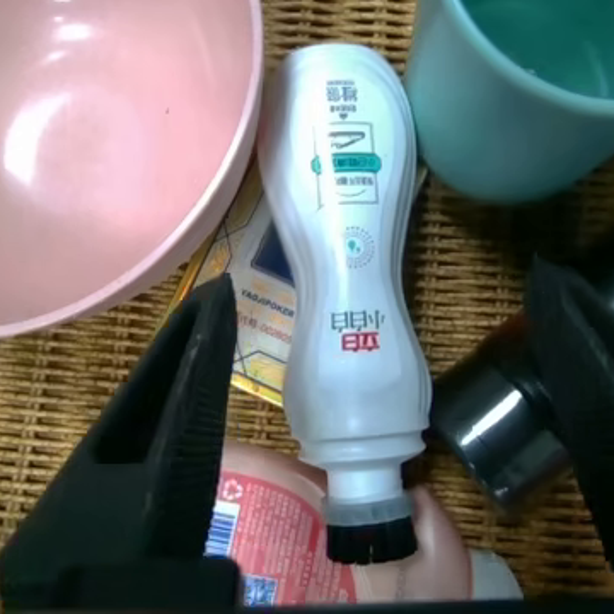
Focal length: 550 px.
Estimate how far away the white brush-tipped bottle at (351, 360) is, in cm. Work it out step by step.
Physical span ≈ 14.2 cm
Endpoints: (331, 45), (364, 563)
Span in pixels = √((364 - 331)² + (563 - 45)²) = 519 px
Depth = focal length · physical span / span in pixels = 550 · 14.2 / 519 = 15.0 cm
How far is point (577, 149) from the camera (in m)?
0.134
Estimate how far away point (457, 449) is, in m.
0.154
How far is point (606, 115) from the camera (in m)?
0.114
